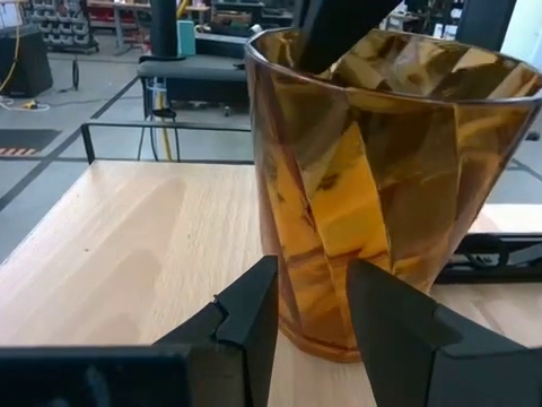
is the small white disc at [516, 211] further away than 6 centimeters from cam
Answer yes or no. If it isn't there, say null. null
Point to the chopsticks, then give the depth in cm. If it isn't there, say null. null
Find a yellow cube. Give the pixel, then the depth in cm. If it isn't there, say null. null
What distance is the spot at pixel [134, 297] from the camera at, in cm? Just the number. 17.2
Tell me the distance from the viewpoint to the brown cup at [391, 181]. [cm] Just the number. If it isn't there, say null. 9.6
